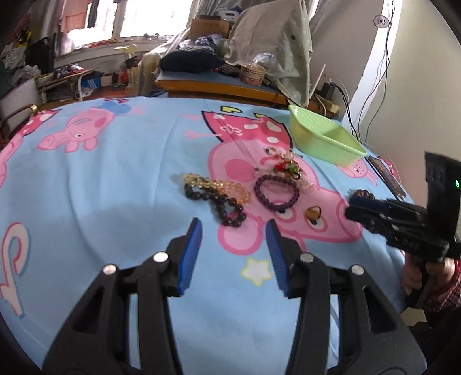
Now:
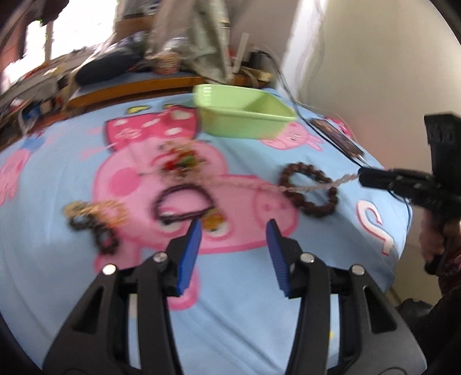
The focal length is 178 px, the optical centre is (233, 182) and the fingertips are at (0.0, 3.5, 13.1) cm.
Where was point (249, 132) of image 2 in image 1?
[330, 157]
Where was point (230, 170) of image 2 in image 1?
[320, 183]
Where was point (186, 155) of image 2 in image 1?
[290, 163]
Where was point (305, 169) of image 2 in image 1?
[367, 196]
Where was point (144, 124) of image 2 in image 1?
[244, 126]
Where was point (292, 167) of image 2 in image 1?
[360, 192]
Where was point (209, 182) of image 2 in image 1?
[307, 189]
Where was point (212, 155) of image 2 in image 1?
[306, 168]
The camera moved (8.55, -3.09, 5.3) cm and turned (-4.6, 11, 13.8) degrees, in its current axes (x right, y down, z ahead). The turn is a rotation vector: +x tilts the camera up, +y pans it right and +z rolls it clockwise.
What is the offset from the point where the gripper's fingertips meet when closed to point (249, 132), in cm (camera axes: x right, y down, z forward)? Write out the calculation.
Same point in image 1: (330, 157)
Lens distortion: too large to triangulate
Estimated depth ≈ 28.0 cm
Right of the camera ≈ 2.7 cm
Down from the camera ≈ -8.0 cm
Offset = (right, down, depth) − fingertips = (2.7, -8.0, 28.0) − (0.0, 3.5, 13.1) = (2.7, -11.5, 14.9) cm
Is that point where the fingertips would close? no
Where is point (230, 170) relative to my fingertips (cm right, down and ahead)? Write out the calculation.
Same point in image 1: (320, 183)
Lens distortion: too large to triangulate
Estimated depth ≈ 22.5 cm
Right of the camera = (x − centre x) × depth ÷ focal length = (230 − 233) × 22.5 ÷ 178 = -0.4 cm
Down from the camera = (y − centre y) × depth ÷ focal length = (170 − 182) × 22.5 ÷ 178 = -1.5 cm
Offset = (right, down, depth) − fingertips = (-0.4, -1.5, 22.5) − (0.0, 3.5, 13.1) = (-0.4, -5.0, 9.4) cm
Is that point where the fingertips would close? no
